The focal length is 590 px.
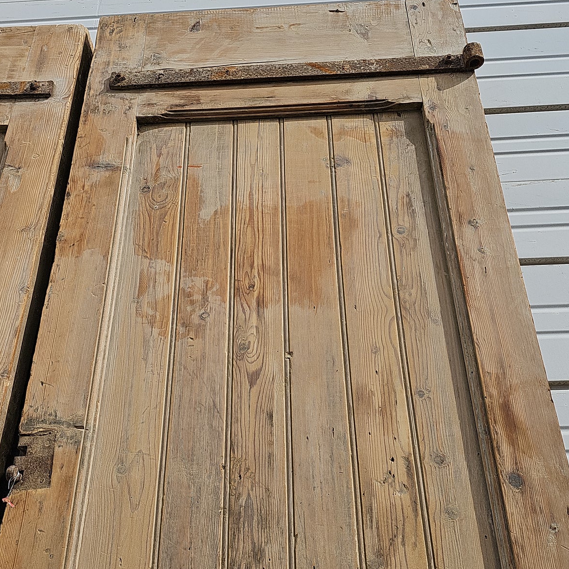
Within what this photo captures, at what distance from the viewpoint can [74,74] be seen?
1.55 m

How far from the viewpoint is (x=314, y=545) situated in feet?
3.40

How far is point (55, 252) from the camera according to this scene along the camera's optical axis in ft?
4.27

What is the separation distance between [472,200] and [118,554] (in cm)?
101

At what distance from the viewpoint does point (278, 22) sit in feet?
5.19

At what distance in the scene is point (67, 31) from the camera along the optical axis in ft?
5.29

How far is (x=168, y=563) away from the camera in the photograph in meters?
1.03

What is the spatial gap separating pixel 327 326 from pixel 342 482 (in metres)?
0.31

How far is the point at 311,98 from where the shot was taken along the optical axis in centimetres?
146

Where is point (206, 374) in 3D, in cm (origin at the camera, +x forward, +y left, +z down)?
(119, 16, 18)

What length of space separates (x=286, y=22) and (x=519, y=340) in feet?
3.34

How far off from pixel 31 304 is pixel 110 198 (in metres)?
0.29

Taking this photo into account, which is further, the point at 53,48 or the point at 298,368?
the point at 53,48

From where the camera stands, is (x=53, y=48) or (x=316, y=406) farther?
(x=53, y=48)

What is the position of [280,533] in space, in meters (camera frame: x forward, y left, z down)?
(1.05, 0.01, 0.45)

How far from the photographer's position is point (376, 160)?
4.62 feet

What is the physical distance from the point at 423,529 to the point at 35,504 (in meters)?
0.69

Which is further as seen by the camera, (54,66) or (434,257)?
(54,66)

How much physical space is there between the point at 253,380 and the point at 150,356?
22 cm

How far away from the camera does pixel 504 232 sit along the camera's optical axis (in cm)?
129

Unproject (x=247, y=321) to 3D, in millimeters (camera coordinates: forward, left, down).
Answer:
(1242, 77, 77)
